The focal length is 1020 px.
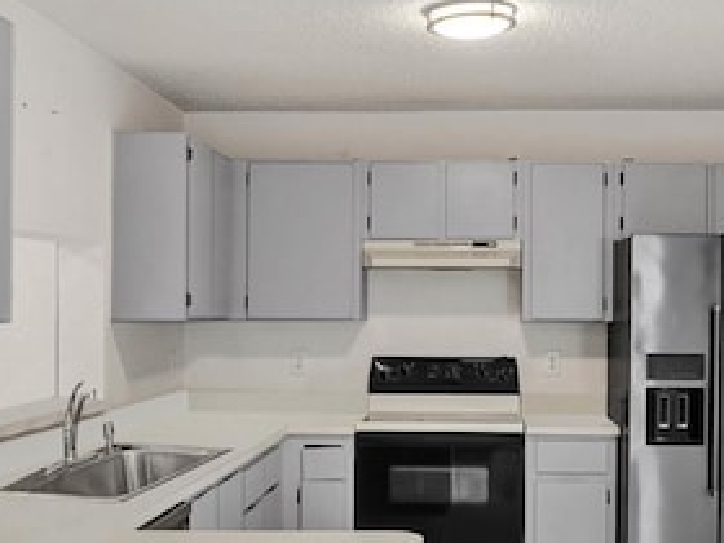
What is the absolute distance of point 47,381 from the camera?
12.2 feet

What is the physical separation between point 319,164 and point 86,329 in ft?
4.63

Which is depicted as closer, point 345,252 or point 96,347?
point 96,347

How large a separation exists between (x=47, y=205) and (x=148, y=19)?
0.74 m

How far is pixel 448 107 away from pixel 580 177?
812 millimetres

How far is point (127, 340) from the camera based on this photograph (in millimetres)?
4473

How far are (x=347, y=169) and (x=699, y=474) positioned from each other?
2136 millimetres

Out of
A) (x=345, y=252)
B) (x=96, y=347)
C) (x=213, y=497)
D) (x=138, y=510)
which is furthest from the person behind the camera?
(x=345, y=252)

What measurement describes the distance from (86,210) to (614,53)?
7.04 feet

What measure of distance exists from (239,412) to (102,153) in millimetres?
1542

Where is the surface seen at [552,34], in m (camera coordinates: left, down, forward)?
(-0.70, -0.86, 3.70)

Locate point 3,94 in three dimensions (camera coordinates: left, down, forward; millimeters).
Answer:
(862, -428, 2595)

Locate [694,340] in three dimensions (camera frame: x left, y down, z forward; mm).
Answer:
(-1416, 291, 4200)

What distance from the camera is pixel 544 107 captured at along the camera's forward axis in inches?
200

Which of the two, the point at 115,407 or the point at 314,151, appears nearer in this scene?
the point at 115,407

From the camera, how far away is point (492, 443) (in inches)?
175

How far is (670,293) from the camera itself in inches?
166

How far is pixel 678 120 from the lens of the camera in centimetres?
507

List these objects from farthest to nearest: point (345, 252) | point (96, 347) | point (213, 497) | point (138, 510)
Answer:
point (345, 252)
point (96, 347)
point (213, 497)
point (138, 510)

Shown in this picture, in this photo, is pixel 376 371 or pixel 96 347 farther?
pixel 376 371

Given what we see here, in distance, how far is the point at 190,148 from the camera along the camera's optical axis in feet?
14.5

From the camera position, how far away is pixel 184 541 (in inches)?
91.0

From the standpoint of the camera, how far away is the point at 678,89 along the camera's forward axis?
4.55 m
